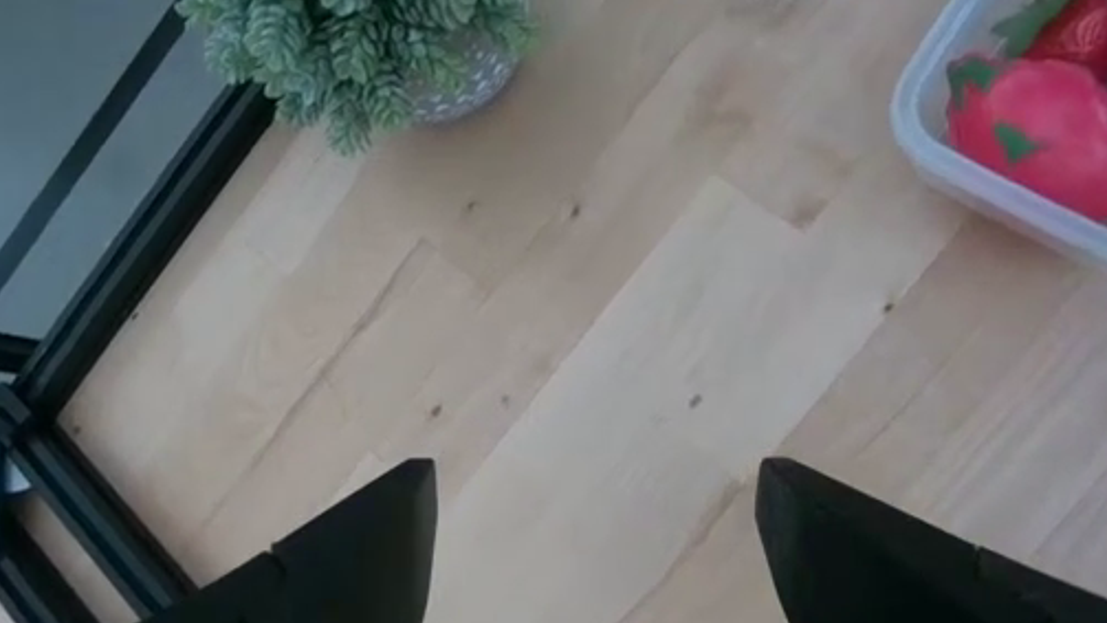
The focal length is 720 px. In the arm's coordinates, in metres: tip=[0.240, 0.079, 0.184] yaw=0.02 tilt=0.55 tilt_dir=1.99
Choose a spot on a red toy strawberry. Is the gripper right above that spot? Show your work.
Red toy strawberry: at (1064, 27)
Going straight down, the gripper lands at: (674, 485)
Error right in the picture ≈ 0.145 m
Error up in the picture ≈ 0.161 m
Picture right, in the arm's axes = (cos(yaw), sin(yaw)) = (cos(0.02), sin(0.02)) = (1.000, 0.020)
Picture up, in the arm's axes = (-sin(yaw), cos(yaw)) = (-0.020, 1.000)
Move = error right × picture right + error up × picture up = 0.145 × (1.000, 0.020) + 0.161 × (-0.020, 1.000) = (0.142, 0.164) m
Target = tip + move = (0.240, 0.079) + (0.142, 0.164) = (0.382, 0.243) m
Length of the move = √(0.142² + 0.164²) = 0.217 m
Lined up (within 0.02 m)? 0.217 ≥ 0.02, so no
